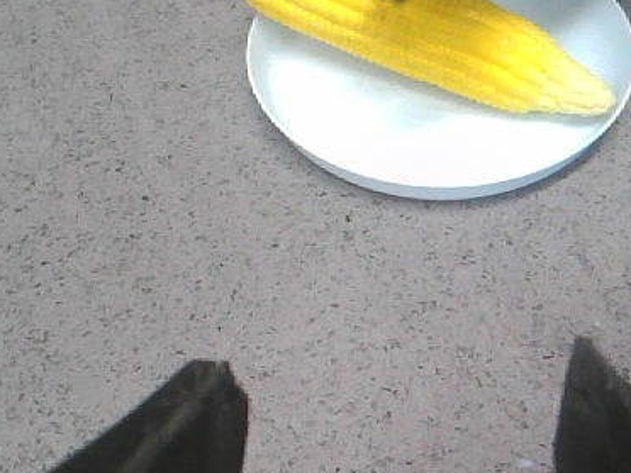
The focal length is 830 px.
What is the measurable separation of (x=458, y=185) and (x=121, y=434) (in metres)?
0.256

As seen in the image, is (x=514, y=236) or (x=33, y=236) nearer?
(x=514, y=236)

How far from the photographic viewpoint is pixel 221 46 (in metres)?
0.431

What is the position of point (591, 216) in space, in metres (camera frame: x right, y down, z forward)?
(0.116, -0.009, 0.341)

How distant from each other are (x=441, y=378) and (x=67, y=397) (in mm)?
137

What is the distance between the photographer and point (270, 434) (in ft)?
0.977

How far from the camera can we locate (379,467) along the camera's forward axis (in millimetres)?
286

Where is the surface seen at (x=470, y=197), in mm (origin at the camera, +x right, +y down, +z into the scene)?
(65, -16, 343)

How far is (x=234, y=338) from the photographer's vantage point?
0.324m

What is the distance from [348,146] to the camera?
371 mm

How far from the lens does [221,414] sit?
11.3 centimetres

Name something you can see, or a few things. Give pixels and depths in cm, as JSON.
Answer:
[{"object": "corn", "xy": [452, 31], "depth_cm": 35.8}, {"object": "plate", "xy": [368, 133], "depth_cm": 37.7}]

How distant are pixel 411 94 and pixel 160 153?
11.9cm

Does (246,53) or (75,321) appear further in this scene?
(246,53)

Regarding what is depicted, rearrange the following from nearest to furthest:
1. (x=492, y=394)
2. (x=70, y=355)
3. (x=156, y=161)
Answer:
1. (x=492, y=394)
2. (x=70, y=355)
3. (x=156, y=161)

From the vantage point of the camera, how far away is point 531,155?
1.174 feet

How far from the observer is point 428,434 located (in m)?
0.290

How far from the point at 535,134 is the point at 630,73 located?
0.051m
